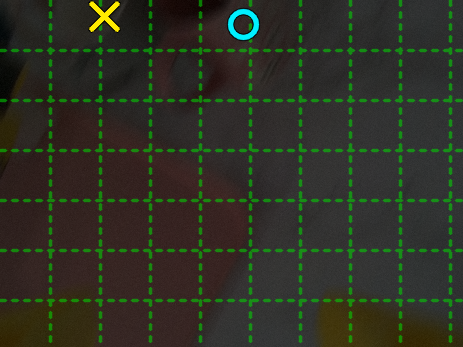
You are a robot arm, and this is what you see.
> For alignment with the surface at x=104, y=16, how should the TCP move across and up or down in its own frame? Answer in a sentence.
The gripper is lined up with the surface at x=104, y=16 once it moves 9.7 centimeters to the left and 8.1 centimeters up.
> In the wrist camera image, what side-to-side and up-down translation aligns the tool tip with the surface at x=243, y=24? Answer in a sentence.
The in-plane displacement between the gripper axis and the surface at x=243, y=24 amounts to 2.3 centimeters to the right and 7.3 centimeters up.
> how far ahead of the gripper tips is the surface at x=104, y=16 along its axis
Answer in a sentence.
The approach depth from the fingertips to the surface at x=104, y=16 is about 27.2 centimeters.
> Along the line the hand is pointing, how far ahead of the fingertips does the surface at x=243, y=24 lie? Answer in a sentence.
In the gripper's forward direction, the gap from the tips to the surface at x=243, y=24 measures 17.0 centimeters.
